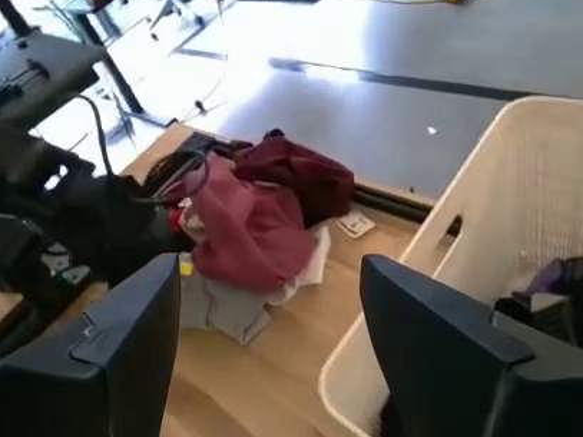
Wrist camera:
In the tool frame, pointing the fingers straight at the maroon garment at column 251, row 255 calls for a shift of 0.6 centimetres right and 20.4 centimetres down.
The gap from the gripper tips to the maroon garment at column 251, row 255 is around 43.6 centimetres.
